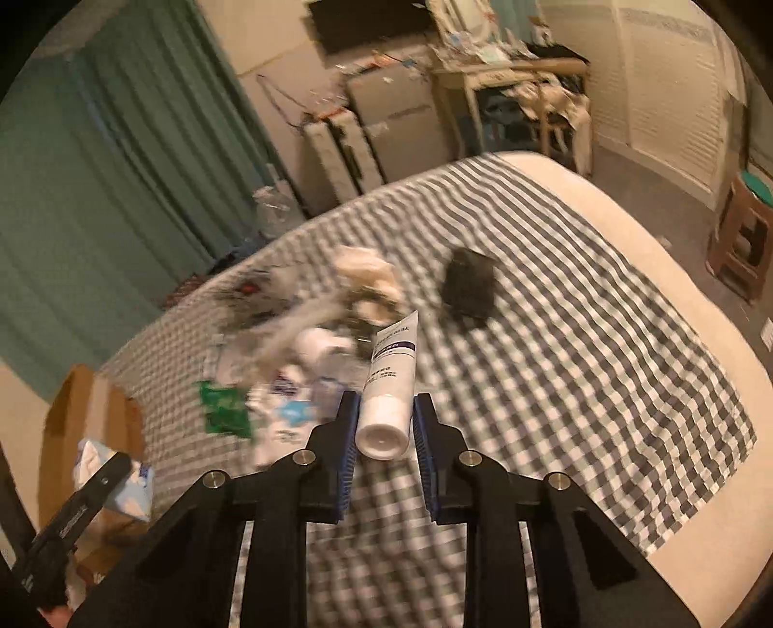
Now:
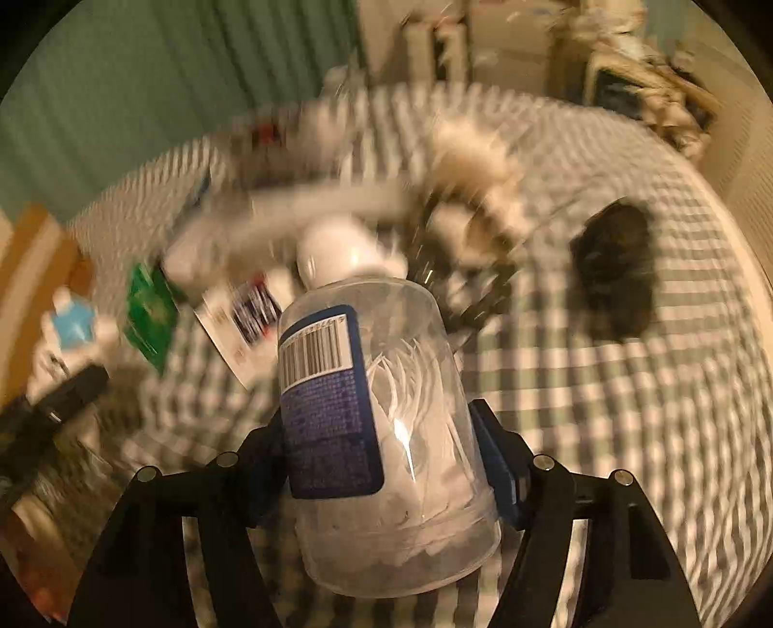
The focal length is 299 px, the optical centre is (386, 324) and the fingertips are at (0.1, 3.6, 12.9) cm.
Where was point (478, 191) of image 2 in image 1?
[371, 289]
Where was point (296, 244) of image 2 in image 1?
[292, 350]
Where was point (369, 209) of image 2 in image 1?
[323, 319]
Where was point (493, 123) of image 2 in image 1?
[379, 225]
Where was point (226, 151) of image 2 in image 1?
[223, 307]
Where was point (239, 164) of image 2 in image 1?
[236, 313]
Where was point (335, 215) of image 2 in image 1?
[307, 328]
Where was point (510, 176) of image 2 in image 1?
[385, 270]
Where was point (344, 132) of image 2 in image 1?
[295, 275]
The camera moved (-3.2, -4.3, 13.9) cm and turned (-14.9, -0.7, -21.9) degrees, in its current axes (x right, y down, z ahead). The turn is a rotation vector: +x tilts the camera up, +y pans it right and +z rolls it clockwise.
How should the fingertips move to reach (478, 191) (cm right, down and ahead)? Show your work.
In image 1: (371, 289)
Lens distortion: too large to triangulate
Depth: about 14.8 cm
Right of the camera: about 5.1 cm
Down from the camera: about -7.4 cm
From the fingertips = (right, down, depth) - fingertips = (5.1, -7.4, 14.8) - (0.1, 3.6, 12.9) = (5.0, -11.0, 1.9) cm
Is that point where the fingertips would close? no
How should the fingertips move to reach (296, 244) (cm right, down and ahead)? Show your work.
In image 1: (292, 350)
Lens distortion: too large to triangulate
Depth: about 15.8 cm
Right of the camera: about -5.0 cm
Down from the camera: about -4.5 cm
From the fingertips = (right, down, depth) - fingertips = (-5.0, -4.5, 15.8) - (0.1, 3.6, 12.9) = (-5.1, -8.1, 2.9) cm
Is that point where the fingertips would close? no
